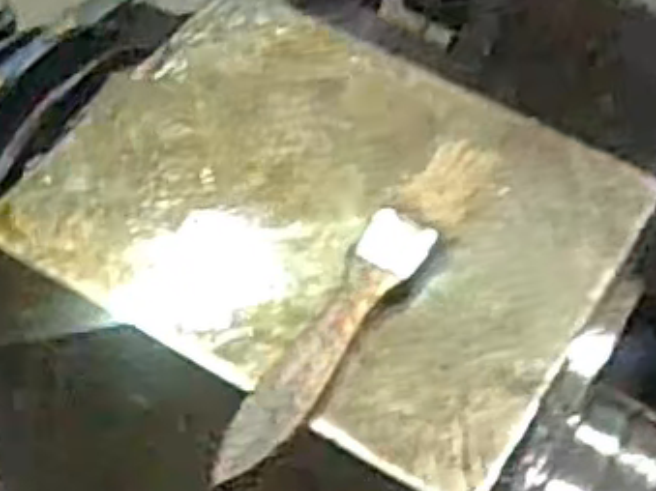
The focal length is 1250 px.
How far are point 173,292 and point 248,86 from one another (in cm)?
9.4

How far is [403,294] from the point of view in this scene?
15.03 inches

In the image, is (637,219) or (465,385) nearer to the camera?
(465,385)

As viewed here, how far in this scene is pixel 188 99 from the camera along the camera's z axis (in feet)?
1.410

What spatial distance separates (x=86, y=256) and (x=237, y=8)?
132 millimetres

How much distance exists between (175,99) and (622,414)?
0.182m

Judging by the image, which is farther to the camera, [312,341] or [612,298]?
[612,298]

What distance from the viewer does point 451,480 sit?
347 mm

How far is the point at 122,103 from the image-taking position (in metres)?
0.426

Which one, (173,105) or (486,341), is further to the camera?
(173,105)

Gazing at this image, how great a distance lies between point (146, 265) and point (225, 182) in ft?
0.145

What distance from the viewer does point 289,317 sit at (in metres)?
0.373

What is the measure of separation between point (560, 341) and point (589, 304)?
19 mm

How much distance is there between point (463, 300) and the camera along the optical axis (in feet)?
1.269

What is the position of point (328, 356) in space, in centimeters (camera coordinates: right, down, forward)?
(0.0, 3.2, 36.0)

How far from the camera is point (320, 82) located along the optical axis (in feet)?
1.450

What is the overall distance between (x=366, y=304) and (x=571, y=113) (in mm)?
285

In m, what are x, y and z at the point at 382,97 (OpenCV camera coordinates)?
(0.018, -0.051, 0.440)

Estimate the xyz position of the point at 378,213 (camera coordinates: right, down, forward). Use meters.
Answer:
(0.015, -0.010, 0.400)

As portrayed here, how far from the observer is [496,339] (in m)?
0.380

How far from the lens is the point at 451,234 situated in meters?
0.398
